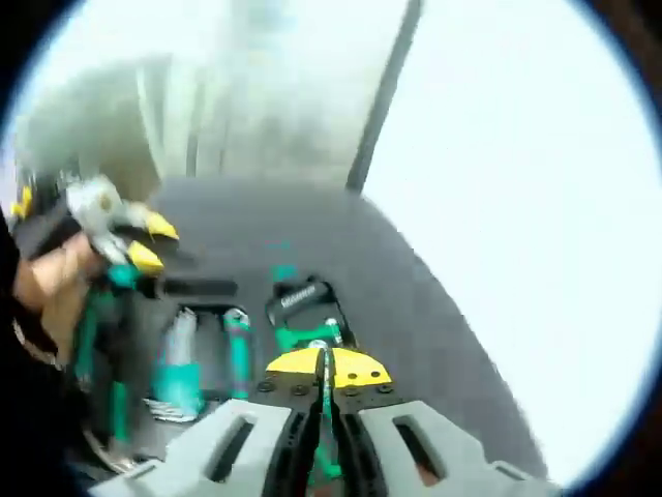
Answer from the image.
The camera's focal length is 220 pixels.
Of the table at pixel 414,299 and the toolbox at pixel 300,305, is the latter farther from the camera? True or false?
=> false
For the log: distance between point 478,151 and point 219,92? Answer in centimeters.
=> 72.5
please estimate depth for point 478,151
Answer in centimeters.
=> 33.6
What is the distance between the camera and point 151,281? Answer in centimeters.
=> 21.8
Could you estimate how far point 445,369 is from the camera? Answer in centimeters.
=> 24.8
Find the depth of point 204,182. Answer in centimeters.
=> 55.3
